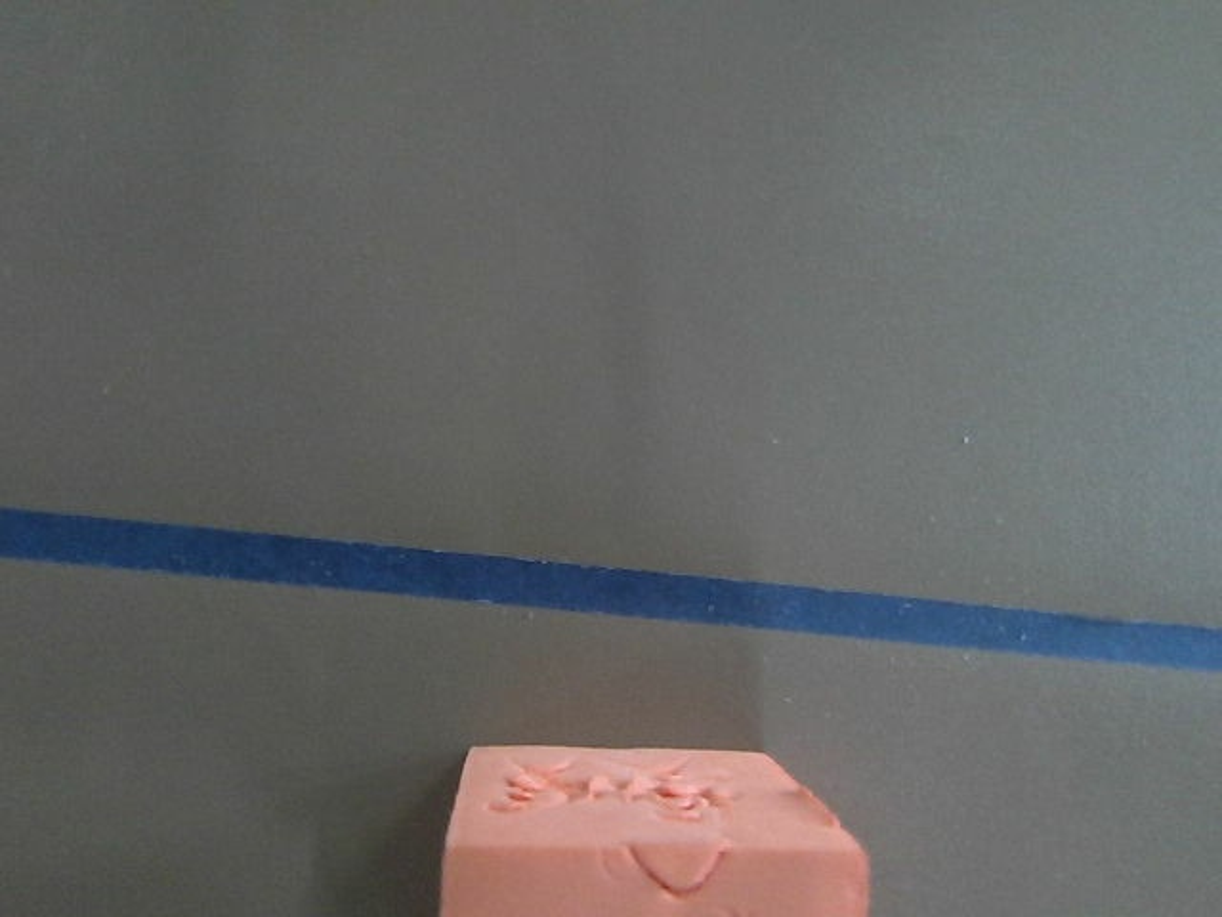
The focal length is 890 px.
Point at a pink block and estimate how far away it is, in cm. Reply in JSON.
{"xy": [562, 831], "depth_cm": 13.3}
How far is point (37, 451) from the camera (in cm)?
17.6
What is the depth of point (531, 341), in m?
0.187
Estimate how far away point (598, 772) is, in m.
0.165
